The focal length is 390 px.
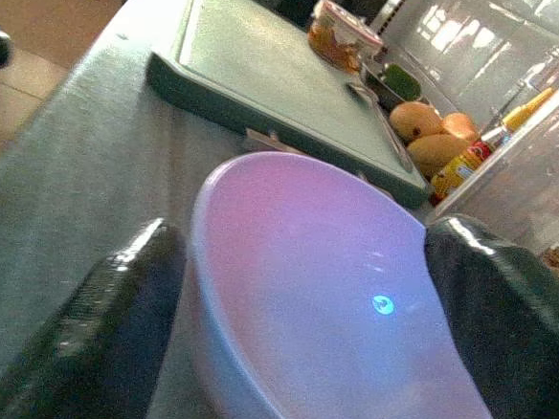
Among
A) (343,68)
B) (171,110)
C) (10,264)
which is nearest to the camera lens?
(10,264)

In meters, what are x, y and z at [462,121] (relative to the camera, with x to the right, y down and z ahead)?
(0.222, -0.106, 0.463)

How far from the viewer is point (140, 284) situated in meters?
0.071

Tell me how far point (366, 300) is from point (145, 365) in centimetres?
13.1

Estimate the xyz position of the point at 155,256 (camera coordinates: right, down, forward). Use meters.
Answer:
(-0.026, 0.010, 0.080)

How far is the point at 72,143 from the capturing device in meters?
0.173

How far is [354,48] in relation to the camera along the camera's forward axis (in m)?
0.532

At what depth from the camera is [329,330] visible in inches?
6.67

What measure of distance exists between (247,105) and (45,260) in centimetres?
17.5

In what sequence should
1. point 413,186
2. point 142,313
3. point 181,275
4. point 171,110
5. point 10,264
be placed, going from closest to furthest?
point 142,313 → point 181,275 → point 10,264 → point 171,110 → point 413,186

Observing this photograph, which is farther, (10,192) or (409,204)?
(409,204)

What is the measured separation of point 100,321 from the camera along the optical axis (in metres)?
0.060

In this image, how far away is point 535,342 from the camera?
6.1cm

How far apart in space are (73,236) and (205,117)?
140mm

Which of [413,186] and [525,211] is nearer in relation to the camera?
[525,211]

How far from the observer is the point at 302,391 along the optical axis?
142 millimetres

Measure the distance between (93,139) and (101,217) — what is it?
0.165ft

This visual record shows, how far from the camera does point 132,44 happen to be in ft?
0.904

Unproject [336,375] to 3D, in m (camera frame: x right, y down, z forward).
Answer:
(0.023, 0.067, 0.155)

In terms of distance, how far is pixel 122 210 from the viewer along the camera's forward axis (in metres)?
0.161

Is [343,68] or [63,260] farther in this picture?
[343,68]

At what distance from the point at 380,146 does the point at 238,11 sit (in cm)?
23.8

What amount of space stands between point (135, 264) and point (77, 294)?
0.012 meters
